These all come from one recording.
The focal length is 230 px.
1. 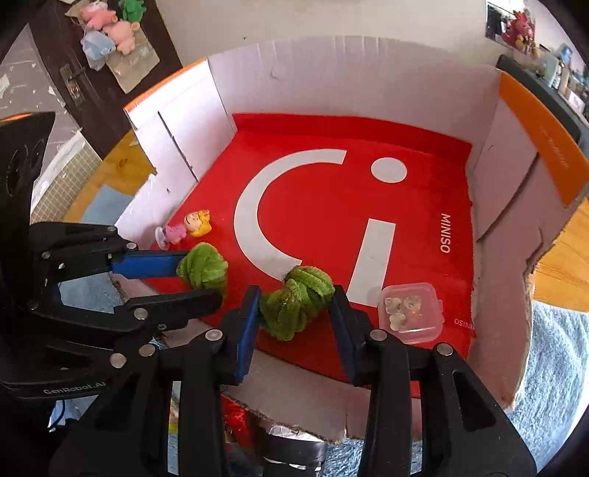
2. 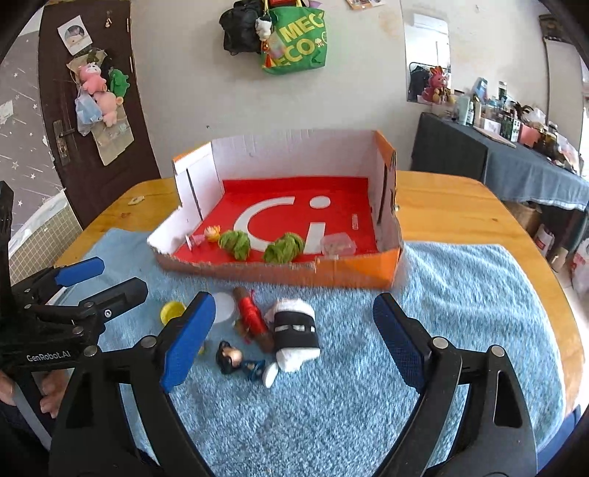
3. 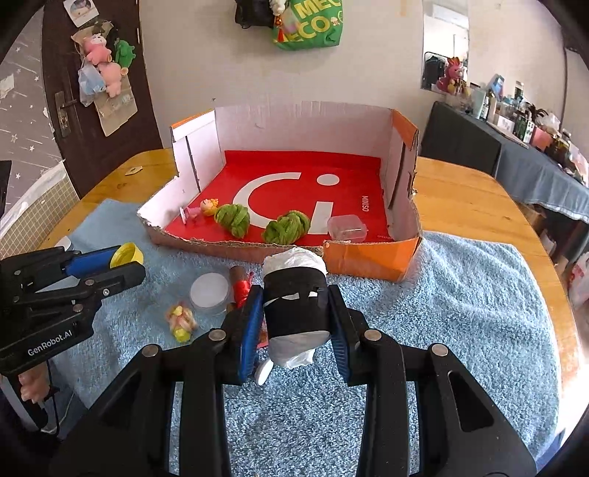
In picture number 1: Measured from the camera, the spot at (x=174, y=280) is 15.6 cm away.
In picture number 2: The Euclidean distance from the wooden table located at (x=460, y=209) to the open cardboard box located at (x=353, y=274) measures 27.2 cm.
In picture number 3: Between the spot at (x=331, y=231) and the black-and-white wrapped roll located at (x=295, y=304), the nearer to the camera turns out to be the black-and-white wrapped roll located at (x=295, y=304).
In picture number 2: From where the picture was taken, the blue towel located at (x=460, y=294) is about 18.0 cm away.
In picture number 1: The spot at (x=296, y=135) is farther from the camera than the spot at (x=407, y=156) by 4.4 cm.
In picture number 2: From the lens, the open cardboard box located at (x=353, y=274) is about 18.7 cm away.
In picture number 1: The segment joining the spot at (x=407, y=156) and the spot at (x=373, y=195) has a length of 6.0 cm.
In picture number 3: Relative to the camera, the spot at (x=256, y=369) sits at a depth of 12.9 cm.
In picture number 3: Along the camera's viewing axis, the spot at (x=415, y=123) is 103.4 cm out.
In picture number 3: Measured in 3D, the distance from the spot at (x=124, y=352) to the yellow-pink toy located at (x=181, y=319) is 7.3 cm.
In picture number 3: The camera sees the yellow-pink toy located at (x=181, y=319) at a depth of 15.5 cm.
